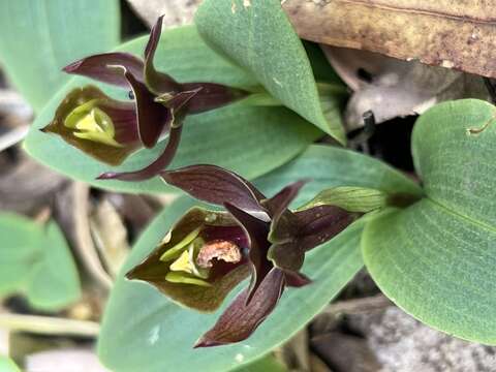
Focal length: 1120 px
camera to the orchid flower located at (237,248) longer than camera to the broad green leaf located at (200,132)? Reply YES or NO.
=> NO
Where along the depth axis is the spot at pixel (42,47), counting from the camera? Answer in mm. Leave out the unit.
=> 188
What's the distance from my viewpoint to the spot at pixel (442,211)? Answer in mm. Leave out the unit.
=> 149
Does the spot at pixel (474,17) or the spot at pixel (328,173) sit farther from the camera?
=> spot at pixel (328,173)
